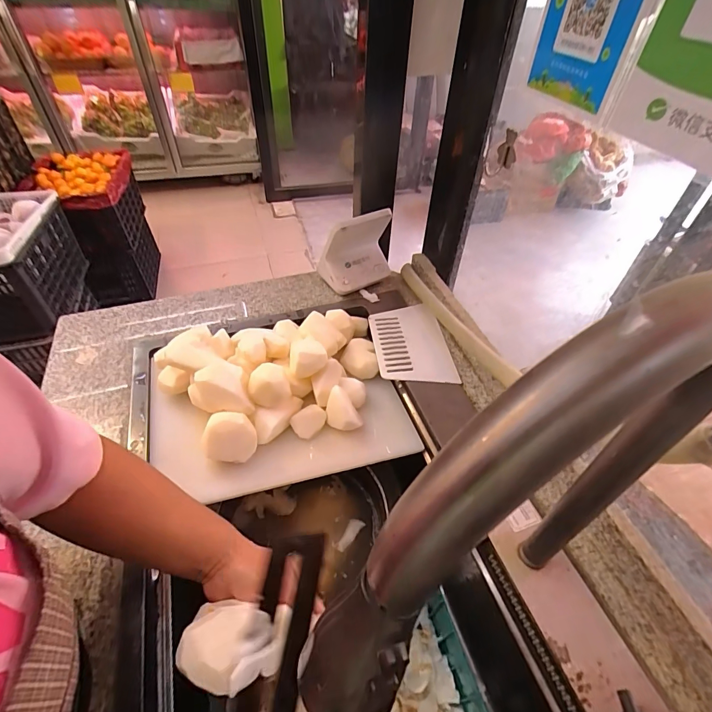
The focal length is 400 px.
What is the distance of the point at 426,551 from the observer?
0.13 metres

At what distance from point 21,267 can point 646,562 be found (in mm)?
1719

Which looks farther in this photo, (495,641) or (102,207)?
(102,207)

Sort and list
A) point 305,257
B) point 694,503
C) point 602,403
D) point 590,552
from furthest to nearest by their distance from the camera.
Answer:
point 305,257 > point 694,503 > point 590,552 > point 602,403

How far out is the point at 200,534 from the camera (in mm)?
382

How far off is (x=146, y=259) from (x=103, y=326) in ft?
5.70

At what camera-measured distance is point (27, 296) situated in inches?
54.05

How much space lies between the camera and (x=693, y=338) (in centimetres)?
11.5

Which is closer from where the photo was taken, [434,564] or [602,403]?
[602,403]

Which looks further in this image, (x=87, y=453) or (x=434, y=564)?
(x=87, y=453)

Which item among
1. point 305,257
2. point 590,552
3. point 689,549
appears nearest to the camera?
point 689,549

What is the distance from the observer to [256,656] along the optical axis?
30.0 cm

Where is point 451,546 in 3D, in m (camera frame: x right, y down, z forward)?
(0.031, 0.061, 0.126)

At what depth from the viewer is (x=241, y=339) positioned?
63.2cm

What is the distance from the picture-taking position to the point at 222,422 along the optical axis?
20.41 inches

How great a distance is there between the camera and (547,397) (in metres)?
0.11

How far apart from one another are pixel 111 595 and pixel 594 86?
0.70 metres

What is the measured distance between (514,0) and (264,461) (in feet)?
2.07

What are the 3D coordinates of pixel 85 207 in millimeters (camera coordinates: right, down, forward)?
(-1157, -636, 1718)

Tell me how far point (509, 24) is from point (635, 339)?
1.740 feet

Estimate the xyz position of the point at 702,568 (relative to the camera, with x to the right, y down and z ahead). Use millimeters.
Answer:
(340, 209, 384)

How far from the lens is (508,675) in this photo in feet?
1.88

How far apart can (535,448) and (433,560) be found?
0.177ft
